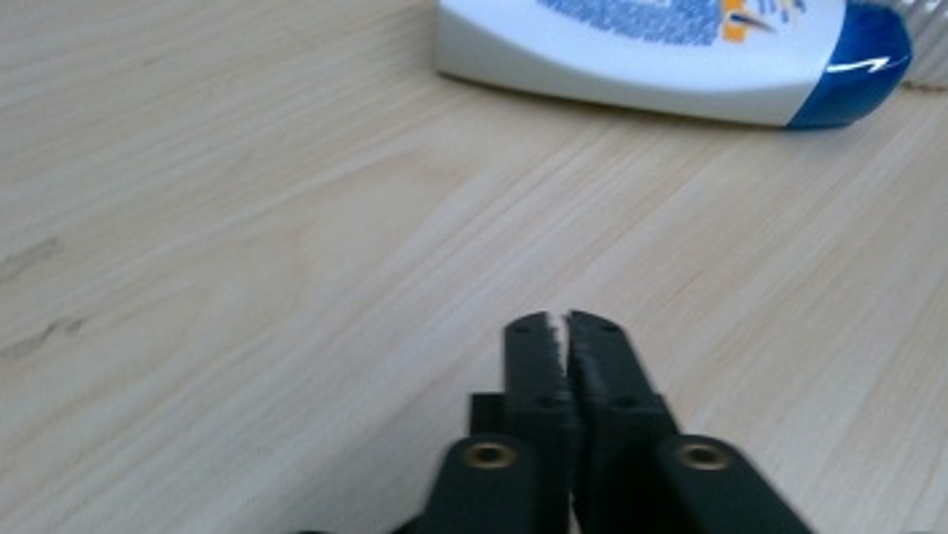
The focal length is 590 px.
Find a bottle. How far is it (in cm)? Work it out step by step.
Position in the image: (670, 46)
Opposite edges: (436, 64), (906, 64)
Size in pixels = 906 - 436 = 470 px
Real size: about 16.5 cm
Depth = focal length * real size / size in pixels = 590 * 16.5 / 470 = 20.7 cm
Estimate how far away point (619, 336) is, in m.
0.095
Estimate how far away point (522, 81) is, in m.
0.200
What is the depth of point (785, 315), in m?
0.174
